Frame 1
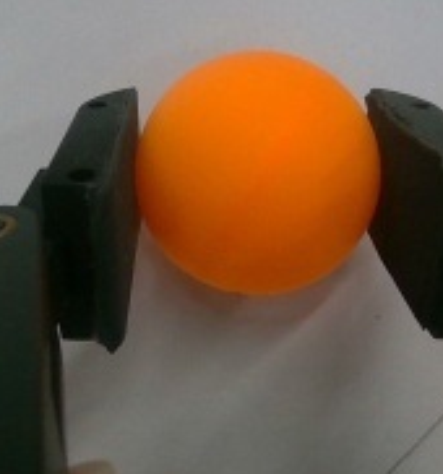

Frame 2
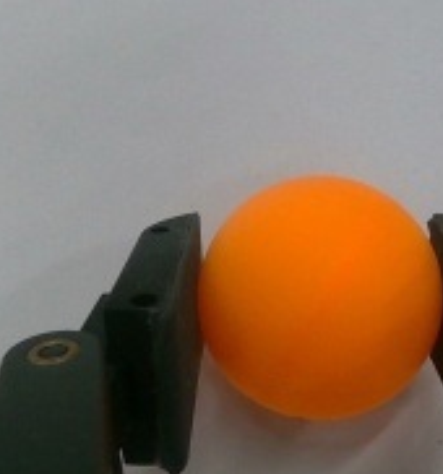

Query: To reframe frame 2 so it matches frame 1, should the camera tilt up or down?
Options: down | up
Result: down
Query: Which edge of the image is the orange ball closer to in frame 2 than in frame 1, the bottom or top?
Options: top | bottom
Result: bottom
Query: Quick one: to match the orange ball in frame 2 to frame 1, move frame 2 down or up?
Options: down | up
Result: up
